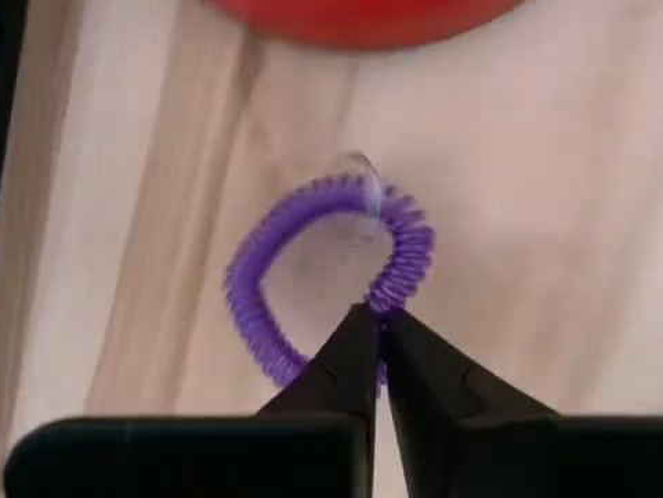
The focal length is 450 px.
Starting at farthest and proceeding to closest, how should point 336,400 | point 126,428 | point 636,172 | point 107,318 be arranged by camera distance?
point 107,318, point 636,172, point 336,400, point 126,428

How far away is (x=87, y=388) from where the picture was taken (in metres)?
0.14

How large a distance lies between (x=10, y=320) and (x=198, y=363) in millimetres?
61

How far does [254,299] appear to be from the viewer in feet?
0.41

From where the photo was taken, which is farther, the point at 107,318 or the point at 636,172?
the point at 107,318

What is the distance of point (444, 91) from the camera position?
0.12 meters

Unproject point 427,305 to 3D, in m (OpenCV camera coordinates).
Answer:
(0.026, 0.015, 0.122)

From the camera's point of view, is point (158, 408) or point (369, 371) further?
point (158, 408)

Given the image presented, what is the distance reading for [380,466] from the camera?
12.9cm

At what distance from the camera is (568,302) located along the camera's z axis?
11.8 centimetres

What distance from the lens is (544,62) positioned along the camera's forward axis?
11.2 centimetres

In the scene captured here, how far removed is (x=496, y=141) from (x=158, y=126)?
9.2 cm

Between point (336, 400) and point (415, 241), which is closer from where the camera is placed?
point (336, 400)

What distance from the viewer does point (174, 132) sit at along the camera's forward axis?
12.5 centimetres

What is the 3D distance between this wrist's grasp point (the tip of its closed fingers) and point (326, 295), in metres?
0.02

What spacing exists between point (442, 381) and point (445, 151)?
0.07 meters

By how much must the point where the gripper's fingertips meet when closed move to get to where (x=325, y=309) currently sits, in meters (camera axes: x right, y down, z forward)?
(-0.014, -0.003, 0.015)

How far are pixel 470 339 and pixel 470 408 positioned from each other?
0.07m

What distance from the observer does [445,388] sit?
6.6 cm

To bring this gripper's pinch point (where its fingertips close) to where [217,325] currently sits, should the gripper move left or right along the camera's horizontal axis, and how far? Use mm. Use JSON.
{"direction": "left", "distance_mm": 45}

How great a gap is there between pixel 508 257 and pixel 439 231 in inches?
0.77

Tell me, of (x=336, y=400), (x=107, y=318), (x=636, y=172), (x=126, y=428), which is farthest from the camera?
(x=107, y=318)

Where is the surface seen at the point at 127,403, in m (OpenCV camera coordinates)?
(-0.062, 0.047, 0.137)

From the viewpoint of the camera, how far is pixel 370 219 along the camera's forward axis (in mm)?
120

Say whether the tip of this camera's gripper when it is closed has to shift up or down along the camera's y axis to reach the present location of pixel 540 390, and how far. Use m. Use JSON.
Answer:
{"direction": "down", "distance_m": 0.019}

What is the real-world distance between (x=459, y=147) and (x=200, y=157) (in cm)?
7.0

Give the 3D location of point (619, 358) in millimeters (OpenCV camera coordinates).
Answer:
(78, 30, 118)
